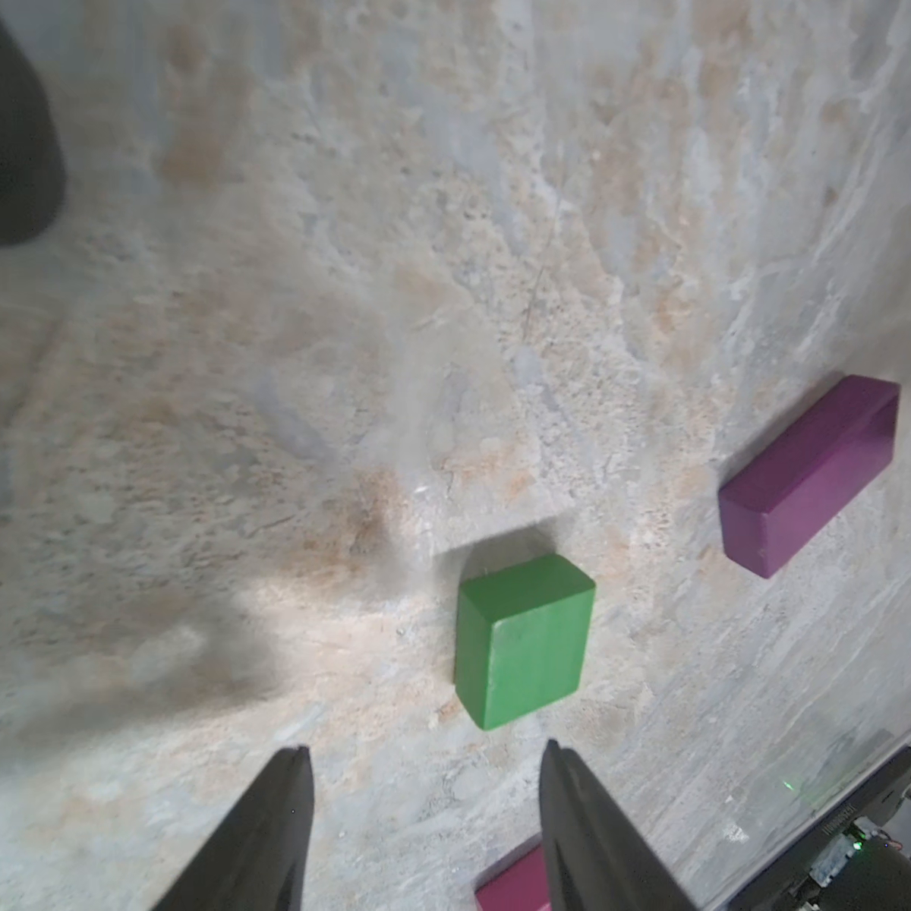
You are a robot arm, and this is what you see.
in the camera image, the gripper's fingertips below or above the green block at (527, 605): below
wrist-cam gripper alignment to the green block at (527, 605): right: 0.021m, up: 0.016m
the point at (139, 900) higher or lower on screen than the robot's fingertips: lower
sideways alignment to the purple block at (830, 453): right: 0.114m
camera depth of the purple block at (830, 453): 0.143m
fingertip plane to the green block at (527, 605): 0.023m
